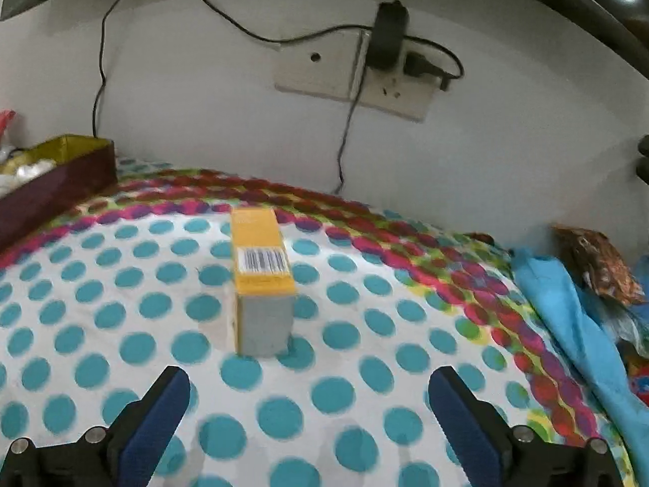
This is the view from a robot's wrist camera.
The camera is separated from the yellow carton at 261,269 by 156 mm.
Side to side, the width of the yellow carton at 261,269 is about 29 mm.
